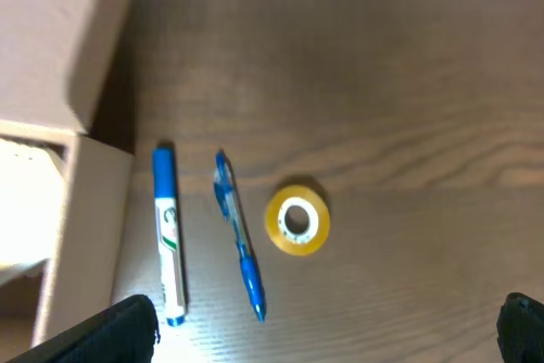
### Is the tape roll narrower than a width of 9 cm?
Yes

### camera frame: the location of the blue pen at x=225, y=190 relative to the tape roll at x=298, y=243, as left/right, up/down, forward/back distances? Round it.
6 cm to the left, then 4 cm up, then 1 cm back

